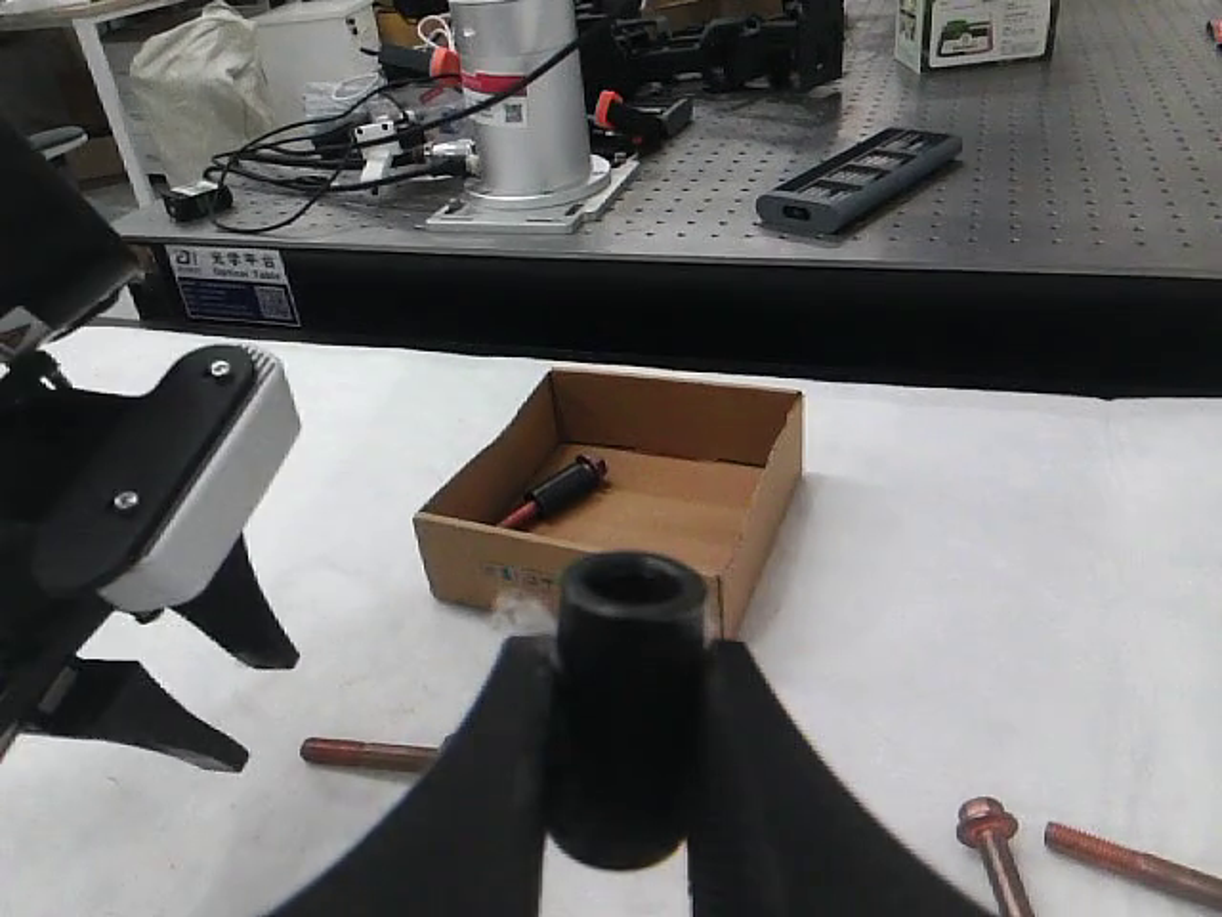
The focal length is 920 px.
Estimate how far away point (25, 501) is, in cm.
21.1
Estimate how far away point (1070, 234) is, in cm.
61.2
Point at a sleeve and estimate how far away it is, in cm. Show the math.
Pixel: (629, 767)
Endpoints: (617, 870), (637, 552)
Size in the image = √((637 − 617)² + (870 − 552)²) = 319 px
Actual size ≈ 3.6 cm
Distance from the camera = focal length × actual size ÷ size in the image = 920 × 3.6 ÷ 319 = 10.4 cm
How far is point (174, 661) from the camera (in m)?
0.434
